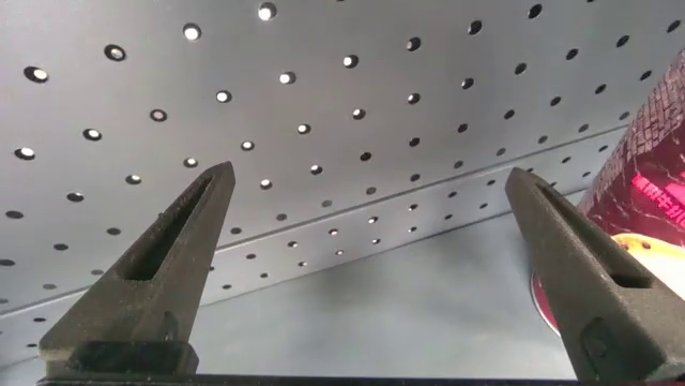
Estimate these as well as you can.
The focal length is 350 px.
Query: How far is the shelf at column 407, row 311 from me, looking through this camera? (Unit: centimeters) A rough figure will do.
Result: 21 cm
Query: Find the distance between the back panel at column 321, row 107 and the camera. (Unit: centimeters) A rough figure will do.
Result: 14 cm
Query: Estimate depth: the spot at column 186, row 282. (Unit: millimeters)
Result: 91 mm
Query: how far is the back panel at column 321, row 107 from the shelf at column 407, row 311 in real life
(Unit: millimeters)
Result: 133 mm
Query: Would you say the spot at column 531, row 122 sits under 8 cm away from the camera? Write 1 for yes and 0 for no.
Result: 0
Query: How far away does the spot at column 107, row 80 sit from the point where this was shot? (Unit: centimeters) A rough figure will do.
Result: 11 cm
